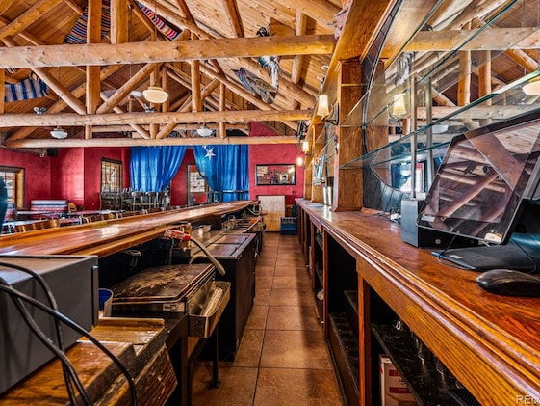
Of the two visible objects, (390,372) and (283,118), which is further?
(283,118)

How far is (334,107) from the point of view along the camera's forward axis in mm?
3678

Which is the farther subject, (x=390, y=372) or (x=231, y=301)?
(x=231, y=301)

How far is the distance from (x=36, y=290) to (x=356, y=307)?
1.44 m

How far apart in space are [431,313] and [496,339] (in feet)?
0.48

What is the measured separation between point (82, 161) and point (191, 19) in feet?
21.0

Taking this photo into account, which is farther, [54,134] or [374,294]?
[54,134]

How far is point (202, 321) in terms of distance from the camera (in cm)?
124

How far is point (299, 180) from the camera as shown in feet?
31.1

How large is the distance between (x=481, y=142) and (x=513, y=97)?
0.30 meters

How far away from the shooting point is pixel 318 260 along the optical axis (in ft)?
11.1

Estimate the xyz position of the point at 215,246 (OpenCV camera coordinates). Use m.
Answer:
(-0.48, 0.38, 2.38)

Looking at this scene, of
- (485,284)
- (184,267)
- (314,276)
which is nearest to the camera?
(485,284)

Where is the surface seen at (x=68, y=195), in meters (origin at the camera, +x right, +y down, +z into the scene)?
(-6.96, -0.26, 9.44)

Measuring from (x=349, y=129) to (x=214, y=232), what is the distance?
6.03 feet

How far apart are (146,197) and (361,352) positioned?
1082 cm

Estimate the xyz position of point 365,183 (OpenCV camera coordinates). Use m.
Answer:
(0.94, -0.19, 2.66)

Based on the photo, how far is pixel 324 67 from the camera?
13.0 feet

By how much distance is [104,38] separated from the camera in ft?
26.6

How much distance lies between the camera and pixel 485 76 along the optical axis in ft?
4.18

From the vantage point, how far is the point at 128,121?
627 cm

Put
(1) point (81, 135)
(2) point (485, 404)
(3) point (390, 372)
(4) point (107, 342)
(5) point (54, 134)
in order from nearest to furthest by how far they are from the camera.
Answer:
(2) point (485, 404)
(4) point (107, 342)
(3) point (390, 372)
(5) point (54, 134)
(1) point (81, 135)

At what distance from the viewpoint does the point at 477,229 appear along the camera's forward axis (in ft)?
2.20
